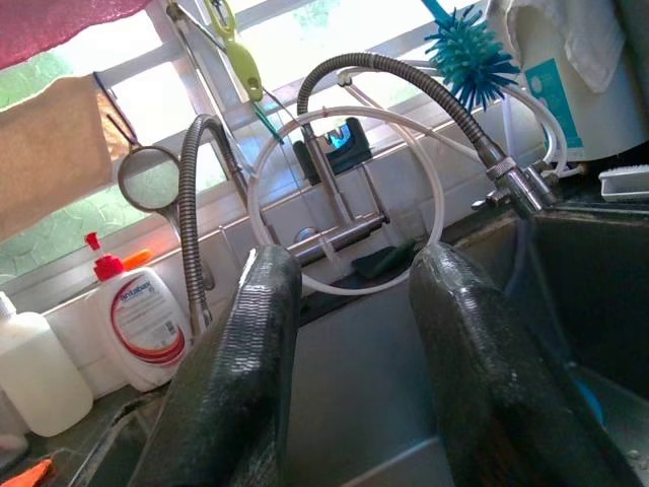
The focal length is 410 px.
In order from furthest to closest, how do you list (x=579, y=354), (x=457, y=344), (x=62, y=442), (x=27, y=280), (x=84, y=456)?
(x=27, y=280) > (x=579, y=354) > (x=62, y=442) > (x=84, y=456) > (x=457, y=344)

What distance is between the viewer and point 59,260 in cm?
56.8

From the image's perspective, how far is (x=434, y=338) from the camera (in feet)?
0.268

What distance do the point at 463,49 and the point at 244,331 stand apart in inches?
14.19

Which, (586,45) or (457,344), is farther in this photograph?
(586,45)

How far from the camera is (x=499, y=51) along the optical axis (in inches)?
13.29

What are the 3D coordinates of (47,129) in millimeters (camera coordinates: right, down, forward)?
(-335, -134, 469)

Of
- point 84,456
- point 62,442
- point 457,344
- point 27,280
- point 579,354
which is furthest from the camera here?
point 27,280

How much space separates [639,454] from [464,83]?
1.262 feet

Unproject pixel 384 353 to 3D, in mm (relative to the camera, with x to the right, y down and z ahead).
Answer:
(66, 133, 478)

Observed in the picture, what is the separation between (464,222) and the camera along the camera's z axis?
52.4cm

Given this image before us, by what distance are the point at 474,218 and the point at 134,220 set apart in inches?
18.76

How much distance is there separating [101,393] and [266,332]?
54.4 cm

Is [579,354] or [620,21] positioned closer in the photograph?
[620,21]

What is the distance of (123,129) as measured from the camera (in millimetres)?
488

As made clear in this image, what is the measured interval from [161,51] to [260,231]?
0.282 meters

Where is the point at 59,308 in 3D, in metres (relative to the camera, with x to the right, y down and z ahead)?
(-0.336, 0.083, 0.491)

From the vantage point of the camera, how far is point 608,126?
40.8 cm

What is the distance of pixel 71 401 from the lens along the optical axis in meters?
0.461

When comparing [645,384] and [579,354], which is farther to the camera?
[579,354]

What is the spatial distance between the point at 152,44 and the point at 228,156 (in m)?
0.207

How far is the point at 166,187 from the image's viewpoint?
496mm

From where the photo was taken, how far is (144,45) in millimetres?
515
